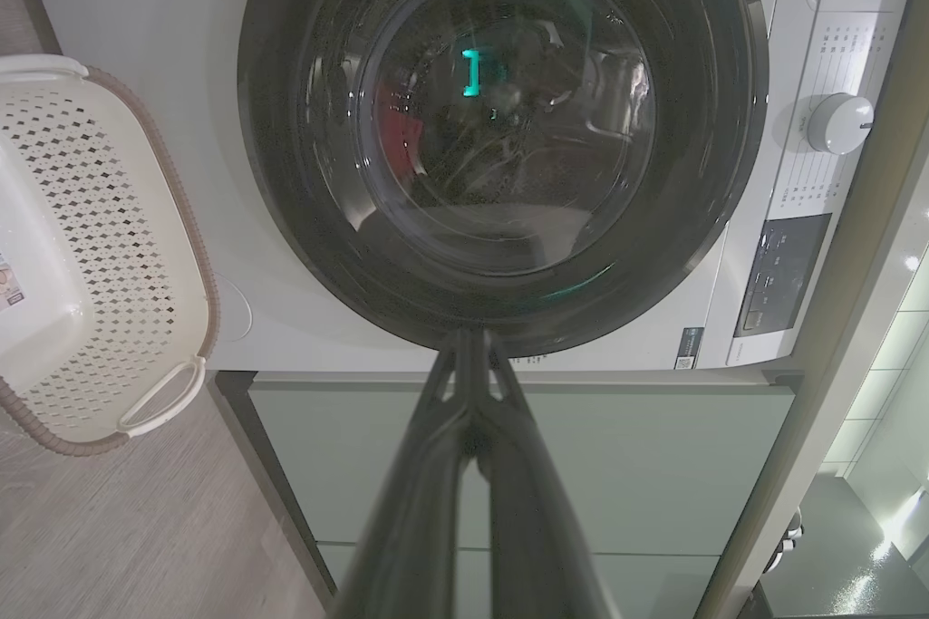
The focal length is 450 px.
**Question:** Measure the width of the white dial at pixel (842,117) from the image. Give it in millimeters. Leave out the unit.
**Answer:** 58

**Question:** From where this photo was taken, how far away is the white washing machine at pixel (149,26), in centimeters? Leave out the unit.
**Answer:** 42.2

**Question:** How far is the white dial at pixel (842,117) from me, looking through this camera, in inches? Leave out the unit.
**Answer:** 16.3

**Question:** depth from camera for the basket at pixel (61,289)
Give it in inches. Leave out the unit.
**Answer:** 18.3

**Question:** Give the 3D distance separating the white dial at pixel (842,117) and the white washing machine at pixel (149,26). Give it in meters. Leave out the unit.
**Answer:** 0.679

